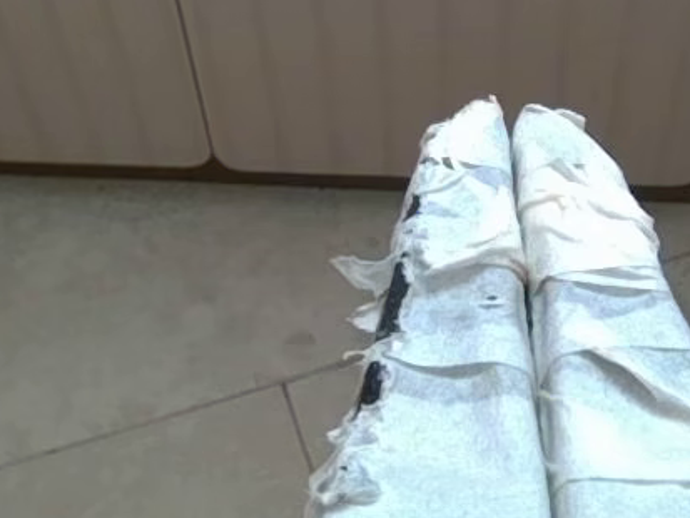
how far the point at (x=266, y=308) from the point at (x=151, y=299)
Report lengths in millimeters. ~100 millimetres
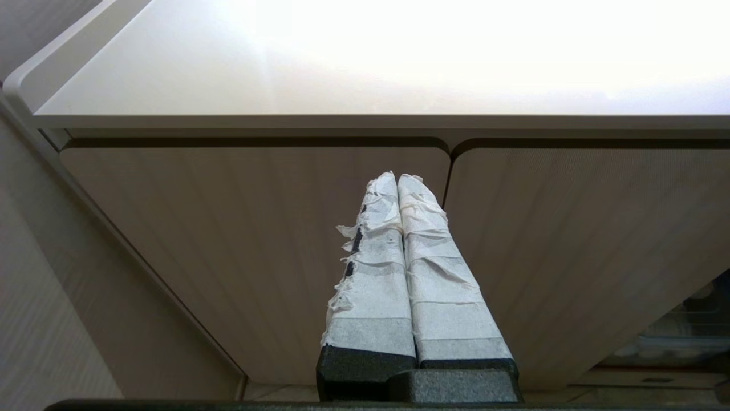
how far the point at (x=413, y=146) from the point at (x=475, y=40)
Report lengths in millimeters. ~150 millimetres
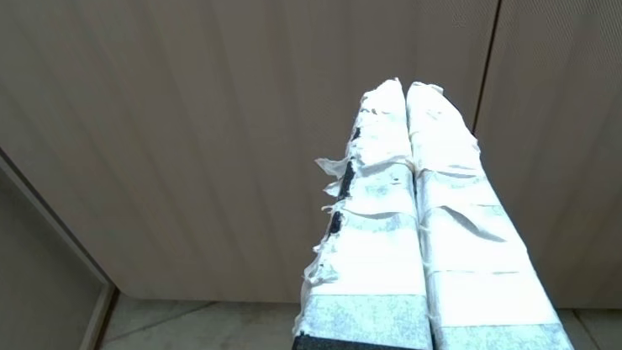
how far the point at (x=575, y=30) from the point at (x=19, y=98)
Report lengths in millimeters. ~425 millimetres
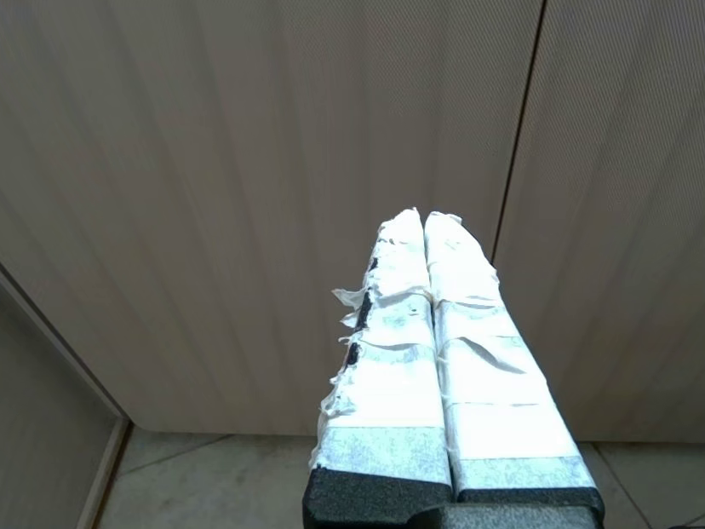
how far the point at (x=163, y=186) from the point at (x=599, y=78)
Report lengths in millimeters. ~295 millimetres
